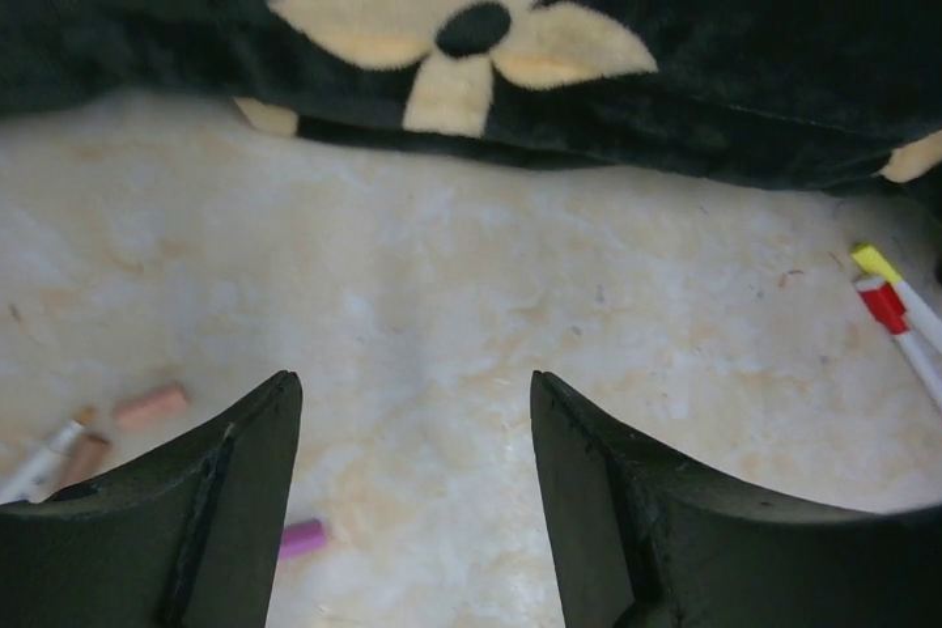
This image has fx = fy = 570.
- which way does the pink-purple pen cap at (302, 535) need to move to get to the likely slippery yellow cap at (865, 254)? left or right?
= right
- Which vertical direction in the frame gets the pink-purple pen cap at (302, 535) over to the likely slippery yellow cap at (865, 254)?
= up
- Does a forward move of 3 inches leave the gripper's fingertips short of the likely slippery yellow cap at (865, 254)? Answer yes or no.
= yes
